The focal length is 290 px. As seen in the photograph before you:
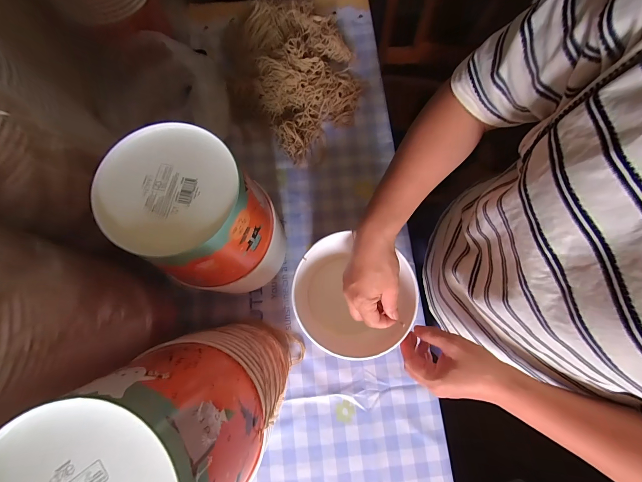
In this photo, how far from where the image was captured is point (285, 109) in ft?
1.845

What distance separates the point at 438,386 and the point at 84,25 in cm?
74.8

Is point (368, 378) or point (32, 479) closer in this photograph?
point (32, 479)

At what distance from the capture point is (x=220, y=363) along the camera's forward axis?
275 mm

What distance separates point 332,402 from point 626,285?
415 millimetres

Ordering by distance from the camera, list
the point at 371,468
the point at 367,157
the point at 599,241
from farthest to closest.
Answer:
the point at 367,157
the point at 371,468
the point at 599,241

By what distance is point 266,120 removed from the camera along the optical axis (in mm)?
560

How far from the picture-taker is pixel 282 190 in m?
0.548

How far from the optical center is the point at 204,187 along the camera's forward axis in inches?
10.87

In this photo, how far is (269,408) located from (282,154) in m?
0.425

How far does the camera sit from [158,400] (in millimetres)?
189

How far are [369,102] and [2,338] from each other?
2.037 feet

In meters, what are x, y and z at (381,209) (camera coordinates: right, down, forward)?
(0.070, -0.036, 0.338)

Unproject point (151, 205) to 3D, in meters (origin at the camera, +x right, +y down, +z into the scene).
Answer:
(-0.157, -0.033, 0.270)

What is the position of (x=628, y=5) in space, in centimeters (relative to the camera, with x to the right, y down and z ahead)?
(18.9, -14.5, 17.9)

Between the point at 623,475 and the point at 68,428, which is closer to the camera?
the point at 68,428

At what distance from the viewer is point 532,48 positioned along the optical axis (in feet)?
0.821

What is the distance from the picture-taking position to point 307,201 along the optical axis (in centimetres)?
54.8

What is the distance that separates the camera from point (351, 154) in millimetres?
577

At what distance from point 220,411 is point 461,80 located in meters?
0.385

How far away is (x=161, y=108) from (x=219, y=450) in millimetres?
572

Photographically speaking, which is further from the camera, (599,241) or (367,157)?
(367,157)

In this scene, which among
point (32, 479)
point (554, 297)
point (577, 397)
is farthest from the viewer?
point (577, 397)
